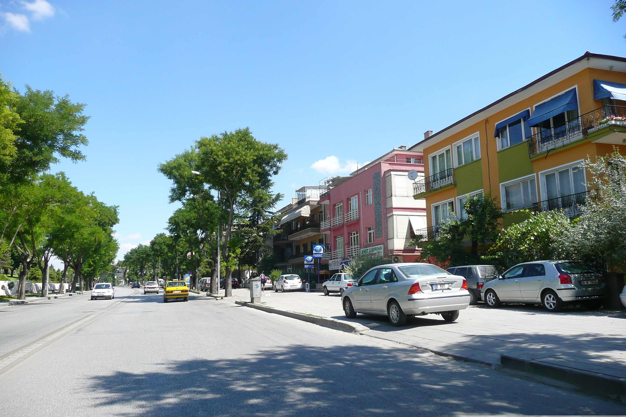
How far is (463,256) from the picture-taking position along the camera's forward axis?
23078 millimetres

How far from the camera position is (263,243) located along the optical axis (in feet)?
185

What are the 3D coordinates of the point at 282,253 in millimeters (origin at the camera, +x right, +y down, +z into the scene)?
(-4654, 6812, 65312)

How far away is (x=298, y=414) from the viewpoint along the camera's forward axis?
4406 mm

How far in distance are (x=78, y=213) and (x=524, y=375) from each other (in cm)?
4811

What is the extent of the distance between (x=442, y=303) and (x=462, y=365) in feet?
12.5

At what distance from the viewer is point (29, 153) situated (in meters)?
24.7

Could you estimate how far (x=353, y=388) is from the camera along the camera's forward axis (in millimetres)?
5387

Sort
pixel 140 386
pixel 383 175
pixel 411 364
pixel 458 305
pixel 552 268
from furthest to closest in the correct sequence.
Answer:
pixel 383 175 → pixel 552 268 → pixel 458 305 → pixel 411 364 → pixel 140 386

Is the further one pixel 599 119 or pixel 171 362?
pixel 599 119

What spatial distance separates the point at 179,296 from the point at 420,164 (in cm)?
2268

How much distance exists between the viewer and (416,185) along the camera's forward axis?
31.0 metres

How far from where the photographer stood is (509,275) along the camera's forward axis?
15008 millimetres

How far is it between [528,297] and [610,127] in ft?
26.6

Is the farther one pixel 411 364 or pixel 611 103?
pixel 611 103

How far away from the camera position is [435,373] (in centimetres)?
611

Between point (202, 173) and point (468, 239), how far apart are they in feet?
66.3

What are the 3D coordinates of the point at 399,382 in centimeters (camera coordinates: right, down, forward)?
(113, 228, 561)

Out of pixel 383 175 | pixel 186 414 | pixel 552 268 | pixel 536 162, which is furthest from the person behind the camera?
pixel 383 175

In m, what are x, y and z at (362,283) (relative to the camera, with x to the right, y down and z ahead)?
(1.43, 2.18, 12.55)

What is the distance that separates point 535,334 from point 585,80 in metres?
14.5

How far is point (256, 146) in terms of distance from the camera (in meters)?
33.0

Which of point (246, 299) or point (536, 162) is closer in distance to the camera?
point (536, 162)
